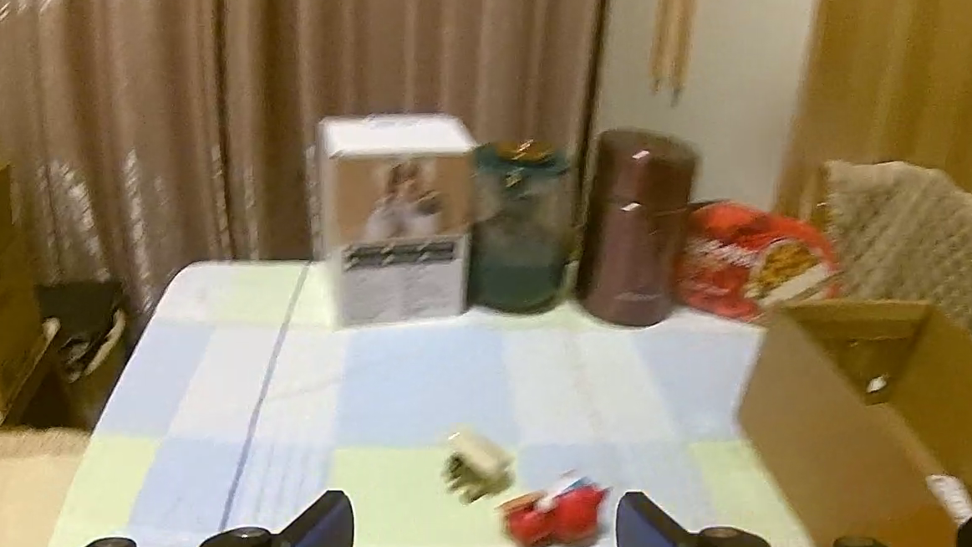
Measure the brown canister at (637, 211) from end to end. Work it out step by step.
True size ~ 20.8 cm
Endpoints: (619, 324), (651, 132)
Apparent size = sqrt((651 - 619)**2 + (324 - 132)**2) = 195 px
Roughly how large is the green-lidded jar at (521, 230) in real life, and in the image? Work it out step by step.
True size ~ 17.6 cm
Endpoints: (518, 311), (525, 142)
Apparent size = sqrt((525 - 518)**2 + (311 - 142)**2) = 169 px
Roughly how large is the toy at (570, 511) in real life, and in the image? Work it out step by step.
True size ~ 6.8 cm
Endpoints: (512, 537), (604, 496)
Apparent size = sqrt((604 - 512)**2 + (537 - 496)**2) = 101 px
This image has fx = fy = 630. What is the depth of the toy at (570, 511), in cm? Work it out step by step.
Distance = focal length * true size / apparent size = 630 * 6.8 / 101 = 42.4 cm
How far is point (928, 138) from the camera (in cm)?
71.1
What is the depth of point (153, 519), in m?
0.394
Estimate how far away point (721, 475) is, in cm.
48.6
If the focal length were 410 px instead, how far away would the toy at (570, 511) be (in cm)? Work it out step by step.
Distance = focal length * true size / apparent size = 410 * 6.8 / 101 = 27.6 cm
